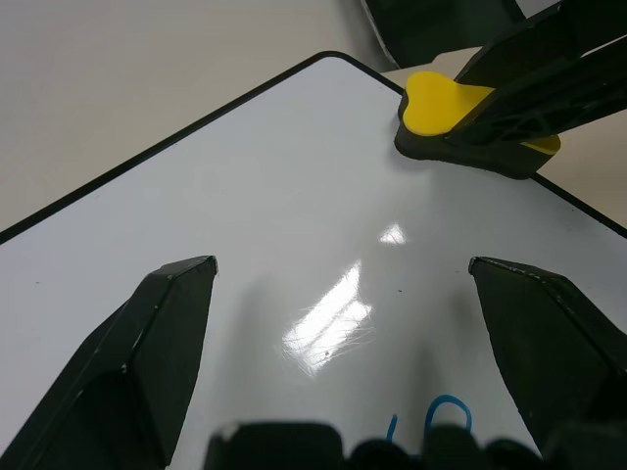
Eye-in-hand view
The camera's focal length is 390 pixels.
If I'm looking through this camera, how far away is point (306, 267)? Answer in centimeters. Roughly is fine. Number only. 14
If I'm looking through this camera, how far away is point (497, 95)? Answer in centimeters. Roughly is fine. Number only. 14
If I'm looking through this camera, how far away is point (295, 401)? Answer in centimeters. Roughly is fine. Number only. 12
